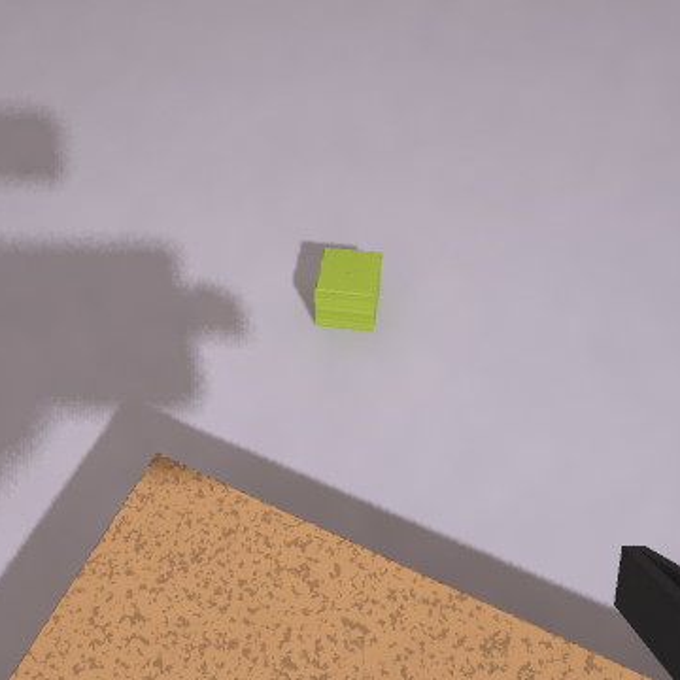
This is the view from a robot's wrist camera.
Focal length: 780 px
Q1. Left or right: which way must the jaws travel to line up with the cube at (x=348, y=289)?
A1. right

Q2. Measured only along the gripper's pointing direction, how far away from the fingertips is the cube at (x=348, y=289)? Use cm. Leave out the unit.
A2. 29.0

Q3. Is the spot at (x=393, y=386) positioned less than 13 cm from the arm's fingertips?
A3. Nope.

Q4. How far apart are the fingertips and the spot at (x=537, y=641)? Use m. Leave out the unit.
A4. 0.176

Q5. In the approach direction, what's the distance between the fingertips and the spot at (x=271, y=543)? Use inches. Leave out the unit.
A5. 6.0

